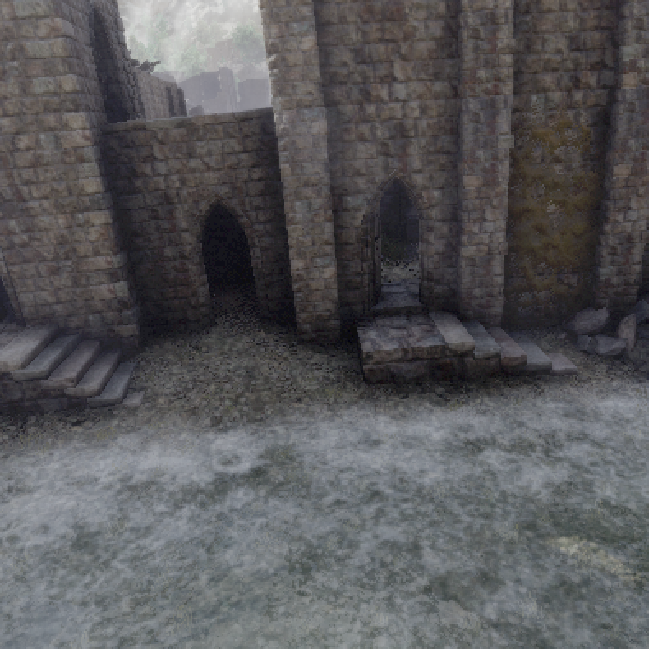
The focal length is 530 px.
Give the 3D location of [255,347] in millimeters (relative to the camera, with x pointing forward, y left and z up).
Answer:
(16088, 2081, -701)

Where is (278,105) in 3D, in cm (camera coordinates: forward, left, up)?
(1359, 117, 566)

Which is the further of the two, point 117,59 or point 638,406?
point 117,59

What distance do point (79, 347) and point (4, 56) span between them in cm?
757

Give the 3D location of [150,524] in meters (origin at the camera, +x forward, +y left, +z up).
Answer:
(10.91, 3.55, -4.10)

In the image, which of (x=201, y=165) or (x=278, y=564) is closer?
(x=278, y=564)

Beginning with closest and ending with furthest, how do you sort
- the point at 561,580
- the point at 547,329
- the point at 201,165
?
the point at 561,580
the point at 201,165
the point at 547,329

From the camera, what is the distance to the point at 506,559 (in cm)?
972

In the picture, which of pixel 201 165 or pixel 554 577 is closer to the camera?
pixel 554 577

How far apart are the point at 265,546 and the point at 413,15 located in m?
13.0

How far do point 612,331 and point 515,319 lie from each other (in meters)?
2.87

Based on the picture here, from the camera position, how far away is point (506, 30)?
13.1 metres

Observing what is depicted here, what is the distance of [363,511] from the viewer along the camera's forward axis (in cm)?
1099

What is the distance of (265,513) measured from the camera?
11082 millimetres

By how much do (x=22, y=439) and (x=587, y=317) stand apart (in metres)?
16.0

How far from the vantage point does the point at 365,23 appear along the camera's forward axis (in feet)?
43.7

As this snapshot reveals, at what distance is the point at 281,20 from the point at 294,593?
502 inches

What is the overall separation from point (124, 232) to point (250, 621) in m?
11.2

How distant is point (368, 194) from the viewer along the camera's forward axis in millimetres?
14915

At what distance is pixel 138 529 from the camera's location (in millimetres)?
10803

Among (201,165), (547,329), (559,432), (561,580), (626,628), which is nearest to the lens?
(626,628)

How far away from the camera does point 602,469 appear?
11772mm

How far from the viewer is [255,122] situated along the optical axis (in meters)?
14.9
